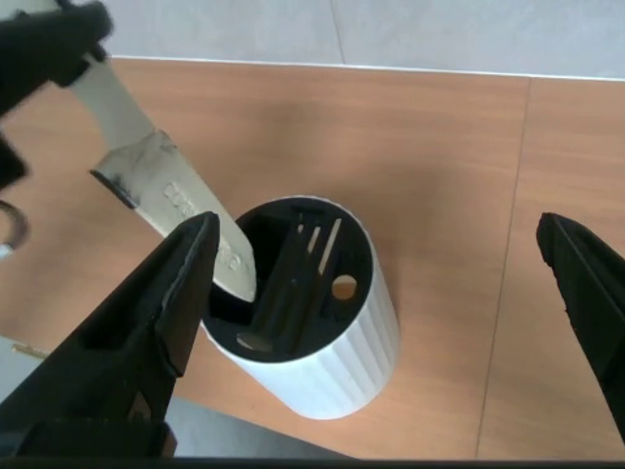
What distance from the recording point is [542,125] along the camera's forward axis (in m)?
0.616

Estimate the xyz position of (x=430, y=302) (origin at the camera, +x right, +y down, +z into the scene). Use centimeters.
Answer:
(14.7, 8.5, 51.8)

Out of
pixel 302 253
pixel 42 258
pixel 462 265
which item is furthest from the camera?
pixel 42 258

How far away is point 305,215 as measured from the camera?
0.370 metres

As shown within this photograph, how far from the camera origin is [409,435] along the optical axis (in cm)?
44.4

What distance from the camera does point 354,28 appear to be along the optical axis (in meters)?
0.689

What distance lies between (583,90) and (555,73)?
0.050 m

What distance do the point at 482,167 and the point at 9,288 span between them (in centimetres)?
76.5

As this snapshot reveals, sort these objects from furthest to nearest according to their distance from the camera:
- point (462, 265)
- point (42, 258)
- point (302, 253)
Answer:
point (42, 258) > point (462, 265) > point (302, 253)

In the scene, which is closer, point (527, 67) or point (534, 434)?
point (534, 434)

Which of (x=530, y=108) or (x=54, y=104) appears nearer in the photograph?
(x=530, y=108)

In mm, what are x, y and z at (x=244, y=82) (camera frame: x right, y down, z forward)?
(-130, -294, 837)

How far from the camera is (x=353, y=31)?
2.285 ft

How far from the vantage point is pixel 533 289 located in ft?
1.622

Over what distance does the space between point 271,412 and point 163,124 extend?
0.596 m

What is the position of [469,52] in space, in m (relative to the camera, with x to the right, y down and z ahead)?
(0.248, -0.288, 0.651)

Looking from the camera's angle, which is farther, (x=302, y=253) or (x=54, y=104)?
(x=54, y=104)

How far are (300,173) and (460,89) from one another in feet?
0.976

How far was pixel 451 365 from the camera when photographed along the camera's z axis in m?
0.472

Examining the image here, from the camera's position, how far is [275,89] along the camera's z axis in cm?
80.9

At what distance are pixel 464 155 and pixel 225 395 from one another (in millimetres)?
468

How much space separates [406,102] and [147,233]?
1.555ft

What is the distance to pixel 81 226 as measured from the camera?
76.1 centimetres
